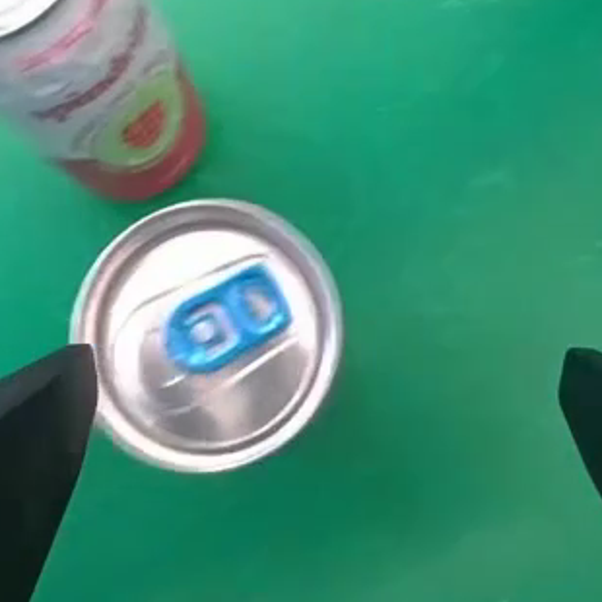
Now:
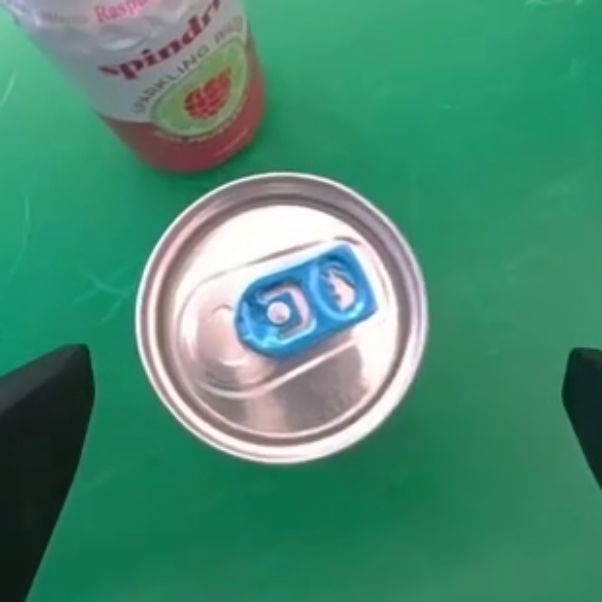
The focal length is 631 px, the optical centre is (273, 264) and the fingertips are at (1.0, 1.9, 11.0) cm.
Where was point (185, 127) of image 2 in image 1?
[126, 158]
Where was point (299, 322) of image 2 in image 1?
[223, 338]
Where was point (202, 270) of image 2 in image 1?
[132, 300]
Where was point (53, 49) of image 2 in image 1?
out of view
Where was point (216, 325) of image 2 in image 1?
[148, 349]
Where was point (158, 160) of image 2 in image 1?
[105, 192]
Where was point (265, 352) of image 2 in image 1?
[194, 369]
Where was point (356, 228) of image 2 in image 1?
[266, 245]
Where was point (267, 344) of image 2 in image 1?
[195, 362]
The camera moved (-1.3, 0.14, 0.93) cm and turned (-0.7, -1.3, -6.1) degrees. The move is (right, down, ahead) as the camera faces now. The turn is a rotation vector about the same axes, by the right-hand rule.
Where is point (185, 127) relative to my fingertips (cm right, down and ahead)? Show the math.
In image 1: (126, 158)
Lens distortion: small
Corrected for the turn = (126, 158) rotated by (0.7, 1.3, 6.1) degrees = (153, 136)
Parallax in x = 153 - 185 = -32 px
Pixels from centre = 153 - 273 = -120 px
Depth = (focal length * move right - pixels from centre * move ahead) / parallax = (631 * (-1.3) - (-120) * 0.93) / (-32) = (-820.3 - (-111.6)) / (-32) = -708.7 / (-32) = 22.1 cm
Right of the camera = (x - centre x) * depth / focal length = (185 - 273) * 22.1 / 631 = -3.1 cm
Down from the camera = (y - centre y) * depth / focal length = (127 - 264) * 22.1 / 631 = -4.8 cm
Offset = (right, down, depth) - fingertips = (-3.1, -4.8, 22.1) - (1.0, 1.9, 11.0) = (-4.1, -6.7, 11.1) cm
Between the fingers? no
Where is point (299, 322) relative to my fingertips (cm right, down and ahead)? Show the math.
In image 1: (223, 338)
Lens distortion: small
Corrected for the turn = (223, 338) rotated by (0.7, 1.3, 6.1) degrees = (230, 325)
Parallax in x = 230 - 299 = -69 px
Pixels from centre = 230 - 273 = -43 px
Depth = (focal length * move right - pixels from centre * move ahead) / parallax = (631 * (-1.3) - (-43) * 0.93) / (-69) = (-820.3 - (-39.99)) / (-69) = -780.31 / (-69) = 11.3 cm
Right of the camera = (x - centre x) * depth / focal length = (299 - 273) * 11.3 / 631 = 0.5 cm
Down from the camera = (y - centre y) * depth / focal length = (322 - 264) * 11.3 / 631 = 1.0 cm
Offset = (right, down, depth) - fingertips = (0.5, 1.0, 11.3) - (1.0, 1.9, 11.0) = (-0.5, -0.9, 0.3) cm
Between the fingers? maybe
